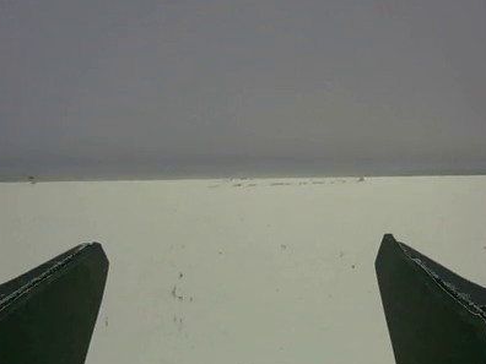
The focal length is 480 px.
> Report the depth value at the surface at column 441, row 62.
Approximately 79 cm
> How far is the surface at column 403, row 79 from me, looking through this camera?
Approximately 81 cm
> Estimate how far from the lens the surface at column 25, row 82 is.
Approximately 71 cm
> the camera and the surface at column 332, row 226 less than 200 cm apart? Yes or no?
Yes
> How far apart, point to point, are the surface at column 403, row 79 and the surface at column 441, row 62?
Approximately 7 cm
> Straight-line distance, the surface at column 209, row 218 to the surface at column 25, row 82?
Approximately 34 cm
